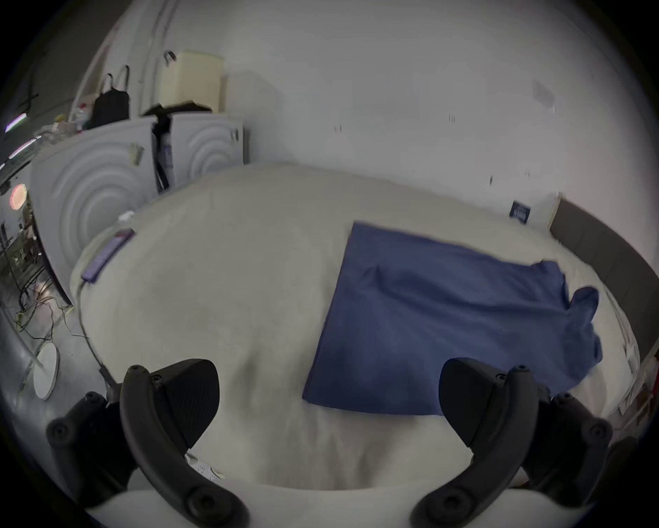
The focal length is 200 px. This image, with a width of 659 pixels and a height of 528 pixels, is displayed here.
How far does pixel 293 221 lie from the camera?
394mm

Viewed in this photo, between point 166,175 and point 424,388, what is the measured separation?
44.82 inches

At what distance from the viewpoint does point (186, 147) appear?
2.199ft

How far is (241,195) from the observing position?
0.509 m

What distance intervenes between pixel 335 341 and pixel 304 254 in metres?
0.153

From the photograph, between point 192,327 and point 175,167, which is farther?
point 175,167

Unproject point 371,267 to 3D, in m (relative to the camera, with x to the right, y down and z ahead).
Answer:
(0.061, 0.005, 0.285)

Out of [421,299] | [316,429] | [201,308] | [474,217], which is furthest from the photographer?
[474,217]

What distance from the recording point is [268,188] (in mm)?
578

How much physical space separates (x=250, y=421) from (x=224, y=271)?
0.200m

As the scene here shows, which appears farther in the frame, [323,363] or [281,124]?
[281,124]

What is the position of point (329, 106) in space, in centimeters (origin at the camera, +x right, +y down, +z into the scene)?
(0.1, -94.3, 93.9)

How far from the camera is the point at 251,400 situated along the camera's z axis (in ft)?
0.435

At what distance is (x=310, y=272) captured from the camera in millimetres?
270

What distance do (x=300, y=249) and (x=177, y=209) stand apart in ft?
1.311

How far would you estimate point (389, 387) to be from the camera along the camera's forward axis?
0.151 m

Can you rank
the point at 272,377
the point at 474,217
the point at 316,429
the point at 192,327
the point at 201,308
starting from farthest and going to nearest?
1. the point at 474,217
2. the point at 201,308
3. the point at 192,327
4. the point at 272,377
5. the point at 316,429

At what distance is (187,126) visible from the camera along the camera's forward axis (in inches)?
24.26

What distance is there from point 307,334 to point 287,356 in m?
0.032

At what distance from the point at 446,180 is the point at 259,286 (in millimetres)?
1213

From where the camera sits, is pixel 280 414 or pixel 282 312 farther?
pixel 282 312

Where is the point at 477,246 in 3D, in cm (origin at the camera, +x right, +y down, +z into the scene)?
(36.0, -4.2, 39.3)

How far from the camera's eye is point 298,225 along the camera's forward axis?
37.8 cm
